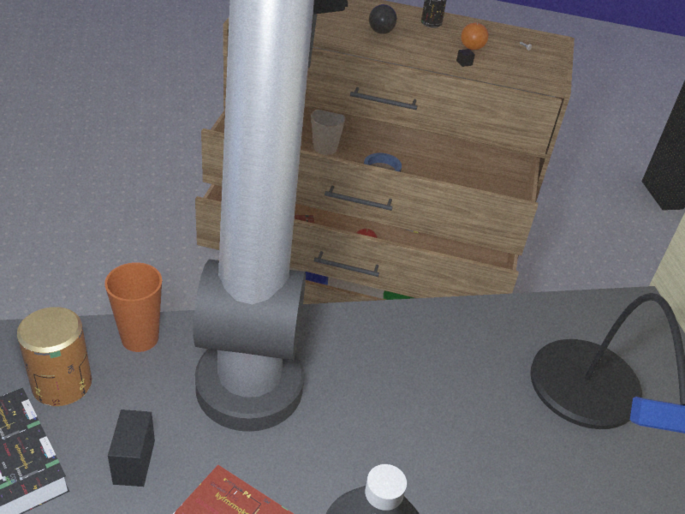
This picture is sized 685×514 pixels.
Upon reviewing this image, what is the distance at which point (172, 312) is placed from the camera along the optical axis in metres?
1.133

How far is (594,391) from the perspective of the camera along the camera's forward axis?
1072 millimetres

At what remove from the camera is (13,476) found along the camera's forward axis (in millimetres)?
883

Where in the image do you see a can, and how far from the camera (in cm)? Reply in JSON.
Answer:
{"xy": [55, 355], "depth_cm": 93.2}

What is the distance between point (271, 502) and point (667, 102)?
3.106 m

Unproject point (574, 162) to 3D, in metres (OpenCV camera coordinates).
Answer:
(0.887, -0.362, 3.036)

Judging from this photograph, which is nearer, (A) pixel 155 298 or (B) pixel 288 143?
(B) pixel 288 143

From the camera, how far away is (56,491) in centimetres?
89.9

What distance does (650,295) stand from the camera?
88.8 cm

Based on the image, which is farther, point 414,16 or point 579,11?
point 579,11

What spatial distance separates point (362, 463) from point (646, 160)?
2493mm

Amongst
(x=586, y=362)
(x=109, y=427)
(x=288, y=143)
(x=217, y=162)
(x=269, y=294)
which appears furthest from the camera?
(x=217, y=162)

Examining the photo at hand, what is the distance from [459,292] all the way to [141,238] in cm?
110.2

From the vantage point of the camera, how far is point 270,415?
97.9 cm

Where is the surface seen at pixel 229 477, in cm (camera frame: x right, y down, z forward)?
(-13.2, 25.8, 92.6)

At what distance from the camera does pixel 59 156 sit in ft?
9.066

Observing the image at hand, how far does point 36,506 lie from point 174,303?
4.641 feet

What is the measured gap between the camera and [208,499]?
90.3 centimetres
